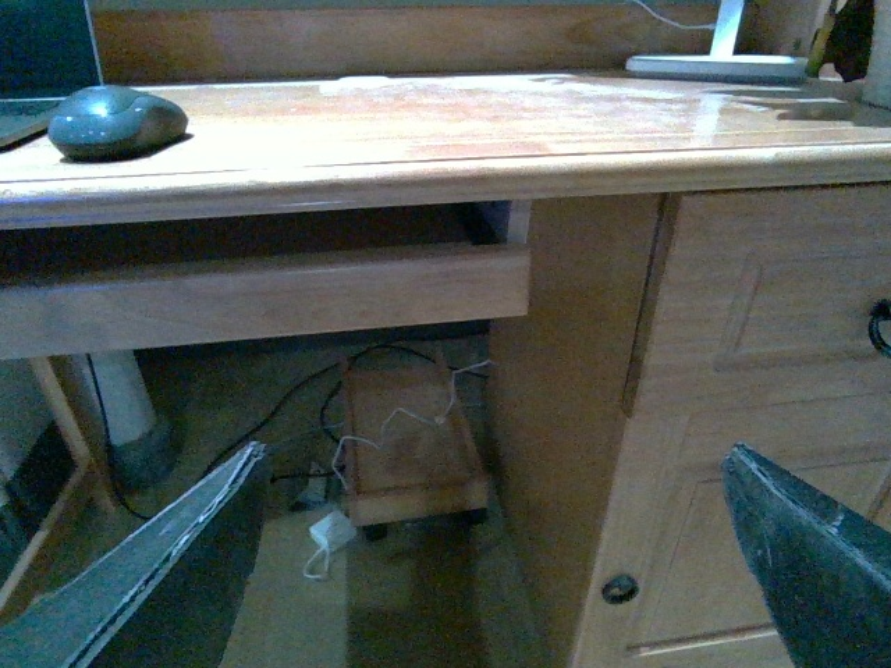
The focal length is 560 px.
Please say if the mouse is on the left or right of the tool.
Left.
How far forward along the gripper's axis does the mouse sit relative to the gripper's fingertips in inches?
10.6 inches.
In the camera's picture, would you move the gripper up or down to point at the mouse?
Up.
